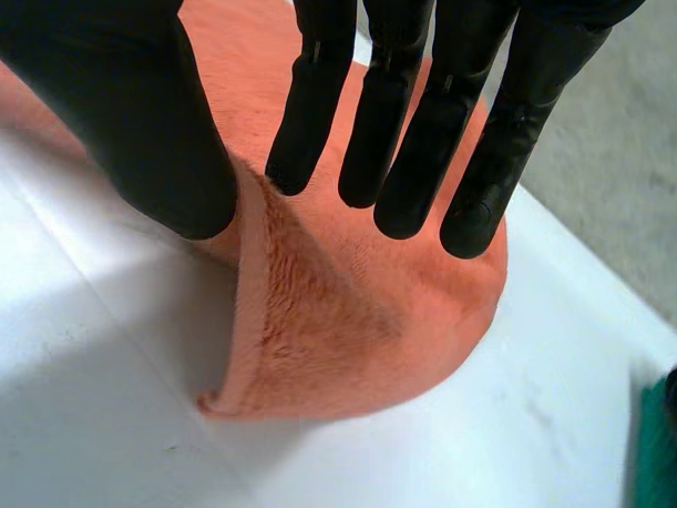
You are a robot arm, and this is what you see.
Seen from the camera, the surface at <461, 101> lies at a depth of 122 mm.
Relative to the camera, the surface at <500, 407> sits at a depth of 228 mm.
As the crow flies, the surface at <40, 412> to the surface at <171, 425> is 35 mm.
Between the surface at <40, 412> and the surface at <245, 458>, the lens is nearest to the surface at <40, 412>.
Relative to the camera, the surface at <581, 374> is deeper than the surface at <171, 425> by 174 mm.
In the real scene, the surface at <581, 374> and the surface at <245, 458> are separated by 260 mm, point to point.
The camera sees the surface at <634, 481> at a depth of 252 mm.
